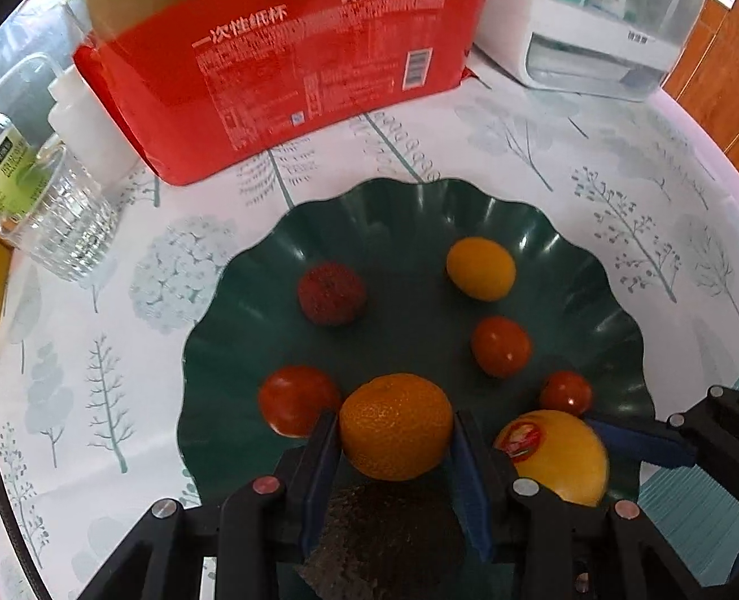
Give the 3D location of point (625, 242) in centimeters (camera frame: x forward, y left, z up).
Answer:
(20.4, -18.7, 4.8)

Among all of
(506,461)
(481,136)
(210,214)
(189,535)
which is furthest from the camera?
(481,136)

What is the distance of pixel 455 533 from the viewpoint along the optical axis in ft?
0.331

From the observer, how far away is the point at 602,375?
153mm

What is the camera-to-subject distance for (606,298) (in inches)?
6.41

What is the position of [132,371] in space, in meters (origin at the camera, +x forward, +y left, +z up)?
(0.179, 0.151, -0.041)

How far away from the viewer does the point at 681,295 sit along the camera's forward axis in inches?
7.32

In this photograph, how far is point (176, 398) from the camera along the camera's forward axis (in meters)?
0.172

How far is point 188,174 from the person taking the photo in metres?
0.227

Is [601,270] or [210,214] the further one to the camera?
[210,214]

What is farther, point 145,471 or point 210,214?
point 210,214

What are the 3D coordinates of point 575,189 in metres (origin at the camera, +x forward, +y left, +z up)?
(0.224, -0.156, 0.089)

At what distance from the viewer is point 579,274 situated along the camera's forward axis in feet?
0.561

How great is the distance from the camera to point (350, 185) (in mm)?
227

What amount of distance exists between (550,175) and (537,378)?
16.2 cm

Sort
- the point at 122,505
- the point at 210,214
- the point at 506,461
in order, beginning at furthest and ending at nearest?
the point at 210,214
the point at 122,505
the point at 506,461

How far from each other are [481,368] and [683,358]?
16.3 cm

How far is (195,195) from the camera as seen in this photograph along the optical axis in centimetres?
23.4

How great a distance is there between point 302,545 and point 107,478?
7.31 inches

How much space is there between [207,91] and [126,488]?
0.244 m

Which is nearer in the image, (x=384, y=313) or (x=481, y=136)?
(x=384, y=313)

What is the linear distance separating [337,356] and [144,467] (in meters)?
0.137

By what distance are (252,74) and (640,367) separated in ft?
0.928
